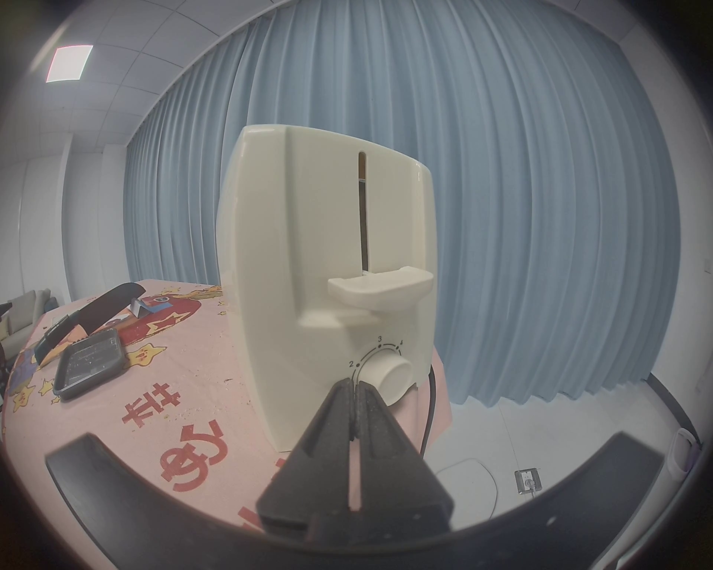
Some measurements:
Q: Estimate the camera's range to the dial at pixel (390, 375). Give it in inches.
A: 3.5 inches.
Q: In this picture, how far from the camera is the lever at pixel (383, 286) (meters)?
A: 0.074 meters.
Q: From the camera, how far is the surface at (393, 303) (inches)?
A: 3.0 inches.
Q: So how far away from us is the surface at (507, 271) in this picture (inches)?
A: 27.1 inches.
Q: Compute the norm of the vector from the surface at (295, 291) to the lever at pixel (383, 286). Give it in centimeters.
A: 3.4 centimeters.
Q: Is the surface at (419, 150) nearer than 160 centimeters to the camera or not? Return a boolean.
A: True
